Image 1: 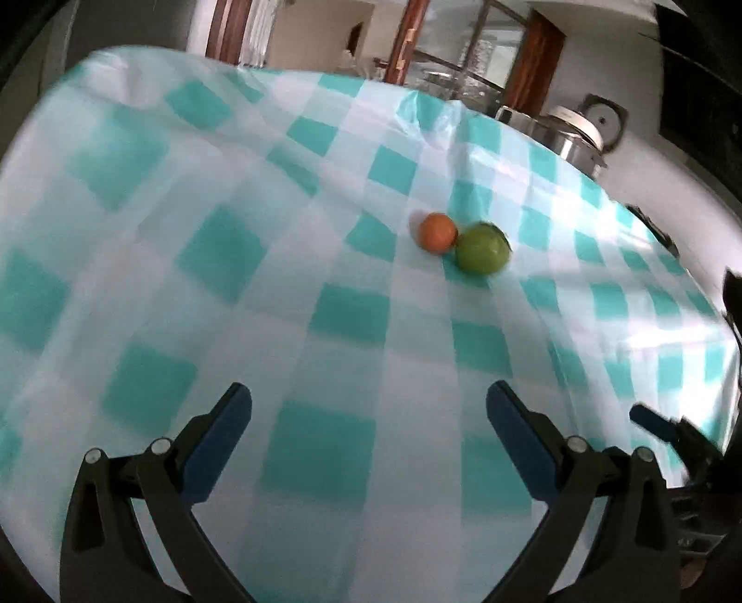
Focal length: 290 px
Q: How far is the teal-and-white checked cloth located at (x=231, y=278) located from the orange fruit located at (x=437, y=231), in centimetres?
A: 21 centimeters.
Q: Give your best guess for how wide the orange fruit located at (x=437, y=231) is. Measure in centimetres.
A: 4 centimeters.
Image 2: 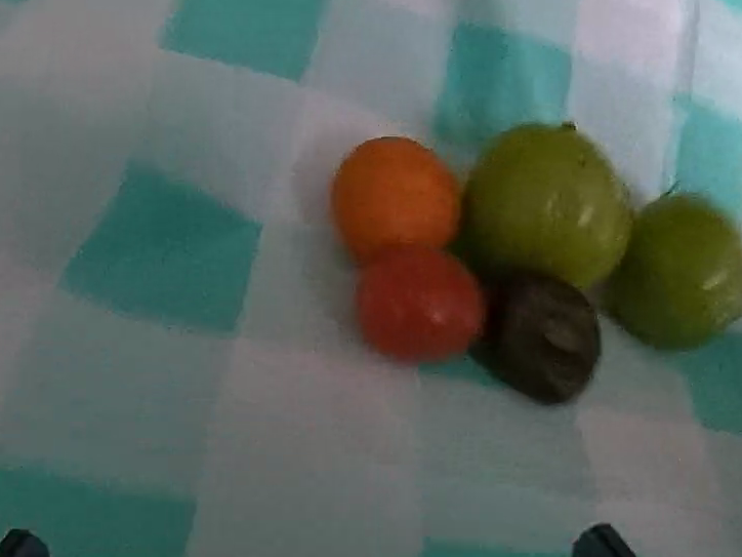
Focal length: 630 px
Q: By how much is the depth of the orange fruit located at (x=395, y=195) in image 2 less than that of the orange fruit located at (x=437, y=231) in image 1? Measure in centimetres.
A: 10 centimeters.
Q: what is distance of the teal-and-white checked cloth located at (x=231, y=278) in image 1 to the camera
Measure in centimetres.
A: 19 centimeters.
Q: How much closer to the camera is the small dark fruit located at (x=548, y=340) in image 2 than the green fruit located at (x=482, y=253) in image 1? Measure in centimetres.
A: 11 centimeters.
